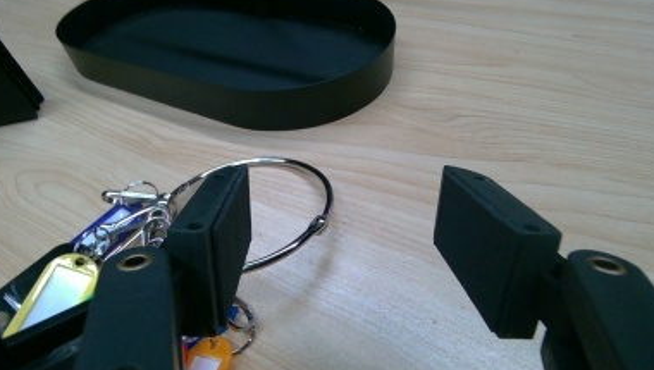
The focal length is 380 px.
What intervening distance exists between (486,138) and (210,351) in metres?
0.179

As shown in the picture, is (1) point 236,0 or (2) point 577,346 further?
(1) point 236,0

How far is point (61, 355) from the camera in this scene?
60 millimetres

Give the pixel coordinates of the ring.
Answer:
(293, 200)

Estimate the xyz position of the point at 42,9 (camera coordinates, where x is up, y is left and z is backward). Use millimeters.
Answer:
(199, 322, -405)

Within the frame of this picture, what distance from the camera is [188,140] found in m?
0.232

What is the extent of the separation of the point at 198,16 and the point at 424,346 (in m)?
0.357

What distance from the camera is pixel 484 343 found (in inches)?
5.51

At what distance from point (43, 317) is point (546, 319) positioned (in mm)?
172

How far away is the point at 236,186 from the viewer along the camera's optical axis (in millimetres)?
90

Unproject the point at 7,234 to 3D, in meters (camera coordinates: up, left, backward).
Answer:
(-0.026, 0.167, -0.189)

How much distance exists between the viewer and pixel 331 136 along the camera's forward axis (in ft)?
0.742

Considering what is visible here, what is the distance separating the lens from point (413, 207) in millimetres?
186

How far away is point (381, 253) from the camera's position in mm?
168

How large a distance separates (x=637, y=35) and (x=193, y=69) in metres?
0.339

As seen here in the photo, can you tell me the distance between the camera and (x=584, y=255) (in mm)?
70

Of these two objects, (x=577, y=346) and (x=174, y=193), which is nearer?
(x=577, y=346)

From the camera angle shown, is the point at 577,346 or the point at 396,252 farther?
the point at 396,252
